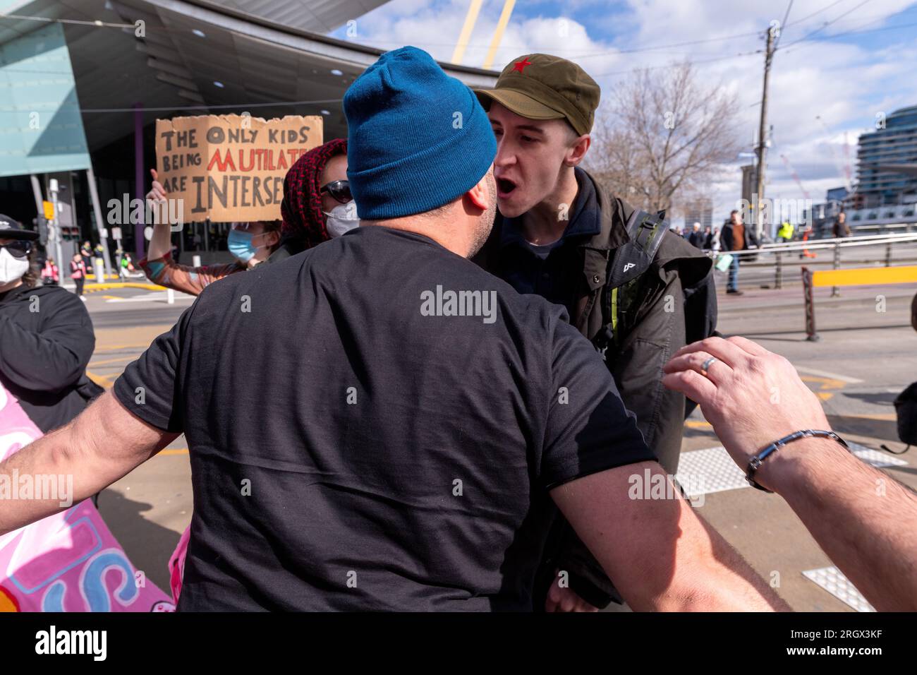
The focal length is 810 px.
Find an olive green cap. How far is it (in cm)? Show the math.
Position in the image: (546, 91)
Edges: (475, 89), (598, 100)
Size in pixels = sqrt((598 - 475)**2 + (100 - 89)**2) = 123 px
True size ~ 22.7 cm
Distance from the camera = focal length * true size / size in pixels = 810 * 22.7 / 123 = 149.5 cm
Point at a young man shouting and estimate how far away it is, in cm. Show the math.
Position in the image: (590, 265)
Edges: (539, 54), (613, 596)
Size in pixels = sqrt((613 - 539)**2 + (596 - 54)**2) = 547 px
True size ~ 99.3 cm
Distance from the camera = focal length * true size / size in pixels = 810 * 99.3 / 547 = 147.0 cm
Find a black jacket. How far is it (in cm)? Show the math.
Position in the image: (635, 353)
Edges: (598, 602), (631, 210)
Size in pixels = sqrt((631 - 598)**2 + (602 - 210)**2) = 393 px
True size ~ 68.6 cm
Distance from the camera = focal length * true size / size in pixels = 810 * 68.6 / 393 = 141.4 cm
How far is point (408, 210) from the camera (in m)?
1.01
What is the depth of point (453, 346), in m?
0.90
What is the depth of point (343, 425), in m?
0.91
